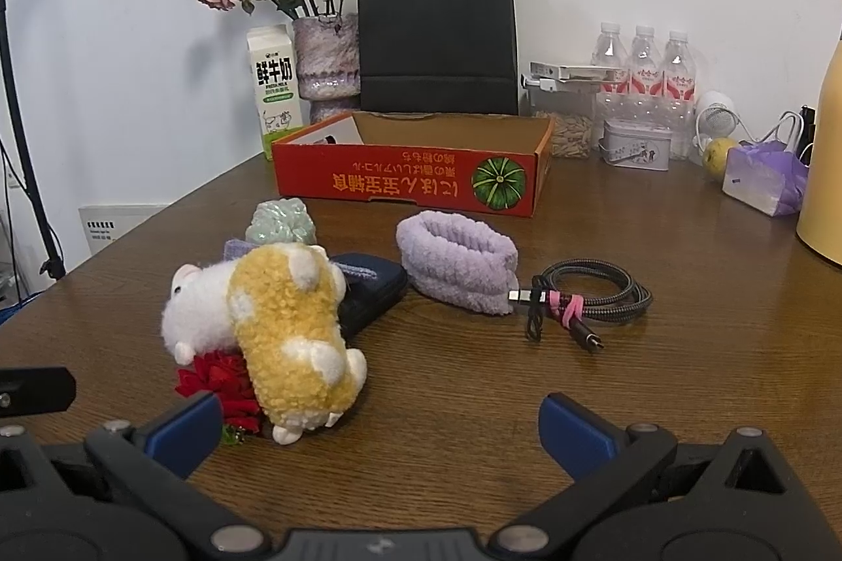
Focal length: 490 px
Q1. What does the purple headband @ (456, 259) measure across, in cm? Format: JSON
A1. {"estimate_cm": 6.5}

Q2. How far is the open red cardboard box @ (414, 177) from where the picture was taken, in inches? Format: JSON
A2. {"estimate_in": 20.9}

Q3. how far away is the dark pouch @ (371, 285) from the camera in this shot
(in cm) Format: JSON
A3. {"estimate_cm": 34.8}

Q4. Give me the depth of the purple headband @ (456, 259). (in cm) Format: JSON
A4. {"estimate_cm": 32.7}

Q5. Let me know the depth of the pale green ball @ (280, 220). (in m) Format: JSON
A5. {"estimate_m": 0.424}

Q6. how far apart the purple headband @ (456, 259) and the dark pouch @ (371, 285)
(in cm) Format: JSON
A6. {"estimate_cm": 6.4}

